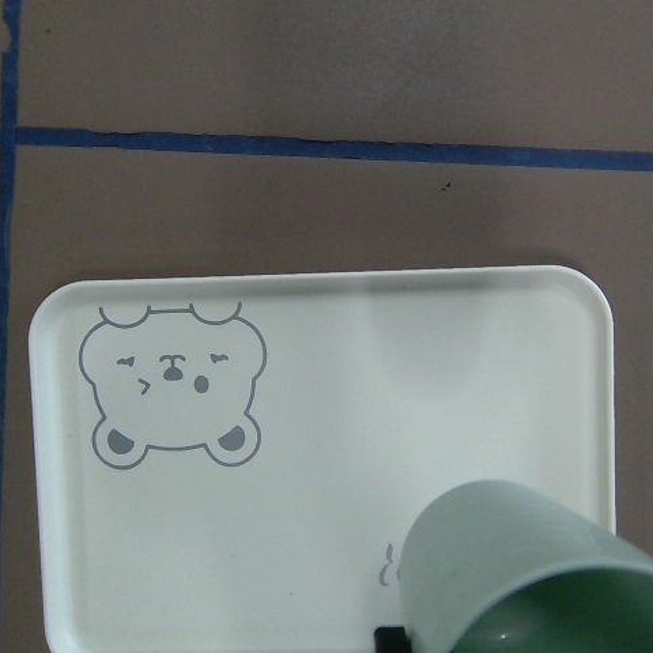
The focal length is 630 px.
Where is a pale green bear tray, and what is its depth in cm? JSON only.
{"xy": [320, 450], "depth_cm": 34.7}
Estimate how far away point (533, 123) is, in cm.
33.7
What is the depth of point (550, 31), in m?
0.34
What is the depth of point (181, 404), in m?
0.35
